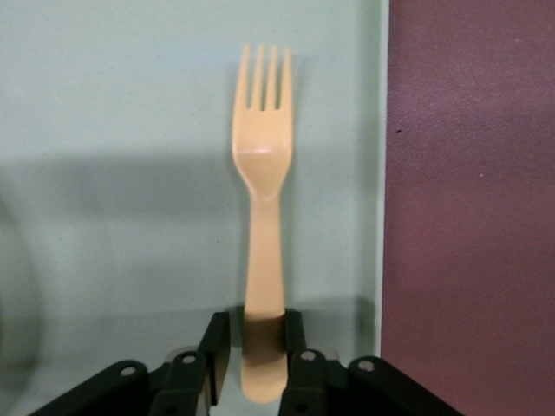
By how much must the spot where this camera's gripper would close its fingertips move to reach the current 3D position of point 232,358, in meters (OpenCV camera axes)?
(-0.012, 0.013, -0.001)

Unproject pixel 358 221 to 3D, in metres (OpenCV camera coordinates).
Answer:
(0.035, 0.005, 0.148)

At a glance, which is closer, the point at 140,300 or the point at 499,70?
the point at 499,70

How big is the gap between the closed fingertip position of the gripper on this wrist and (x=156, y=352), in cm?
5.1

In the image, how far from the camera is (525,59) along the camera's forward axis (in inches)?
5.32

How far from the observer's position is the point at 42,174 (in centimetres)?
15.1

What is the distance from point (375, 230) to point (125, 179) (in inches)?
4.40

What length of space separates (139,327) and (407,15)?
0.602 ft

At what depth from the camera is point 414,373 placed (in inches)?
6.41

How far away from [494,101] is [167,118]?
0.138m

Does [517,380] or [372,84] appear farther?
[517,380]

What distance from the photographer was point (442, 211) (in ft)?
0.485

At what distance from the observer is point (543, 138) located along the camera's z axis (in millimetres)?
140

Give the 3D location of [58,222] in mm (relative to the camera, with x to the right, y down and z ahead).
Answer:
(-103, 6, 155)

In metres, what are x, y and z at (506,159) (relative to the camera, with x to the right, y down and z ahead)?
(0.097, -0.022, 0.142)

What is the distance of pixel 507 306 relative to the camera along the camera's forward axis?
6.08 inches

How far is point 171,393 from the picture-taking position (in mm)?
93

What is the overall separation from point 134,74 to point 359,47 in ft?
0.309

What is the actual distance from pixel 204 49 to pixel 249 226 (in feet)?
0.253

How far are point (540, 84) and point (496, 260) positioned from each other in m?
0.076

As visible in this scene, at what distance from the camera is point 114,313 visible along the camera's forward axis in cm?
16.2

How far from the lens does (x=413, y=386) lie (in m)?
0.099

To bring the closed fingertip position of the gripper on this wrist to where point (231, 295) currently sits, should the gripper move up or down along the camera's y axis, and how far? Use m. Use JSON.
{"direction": "up", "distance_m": 0.019}

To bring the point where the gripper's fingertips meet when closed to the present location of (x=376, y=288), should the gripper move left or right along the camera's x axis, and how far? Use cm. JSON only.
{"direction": "right", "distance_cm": 5.2}

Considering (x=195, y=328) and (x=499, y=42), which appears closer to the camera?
(x=499, y=42)
